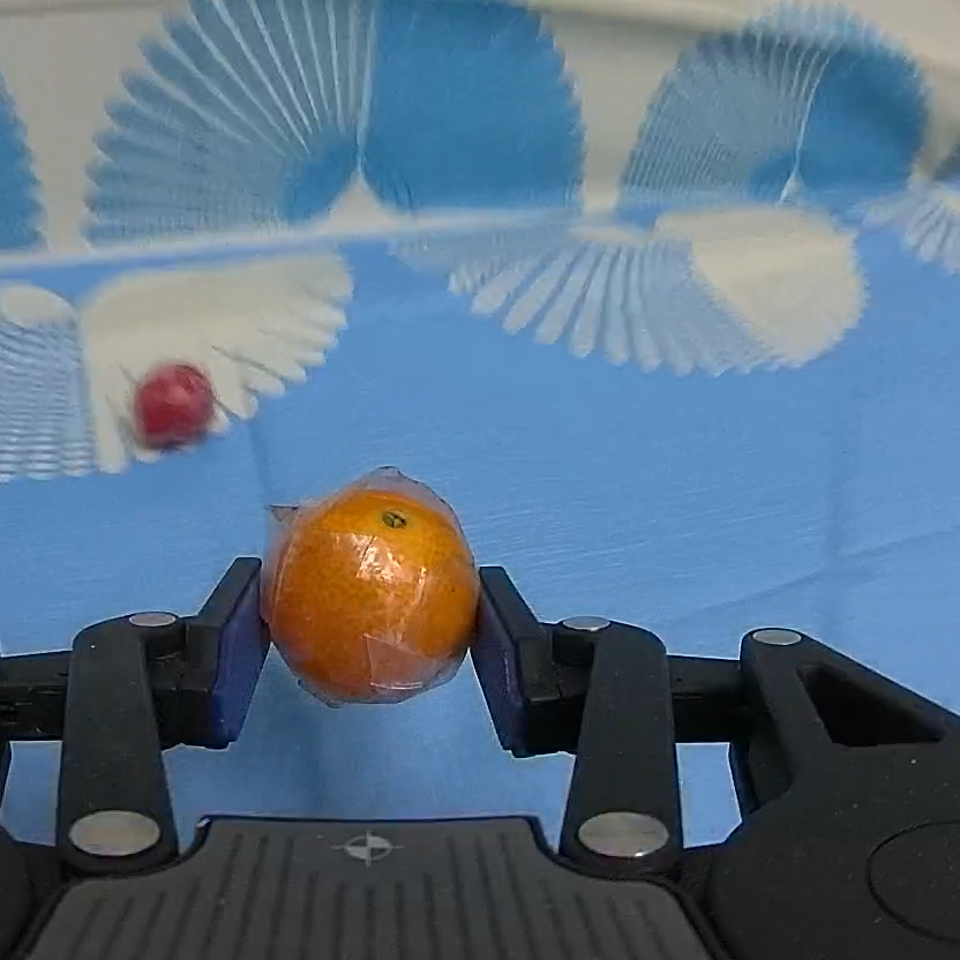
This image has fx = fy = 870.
**Compared with the left side of the image, does the right side show more or less of the red fruit near <177, 396>?**
Less.

**Tapping the red fruit near <177, 396> on its right side as the camera sees it: will that move the red fruit near <177, 396> away from the orange fruit near <375, 589>?**
Yes.

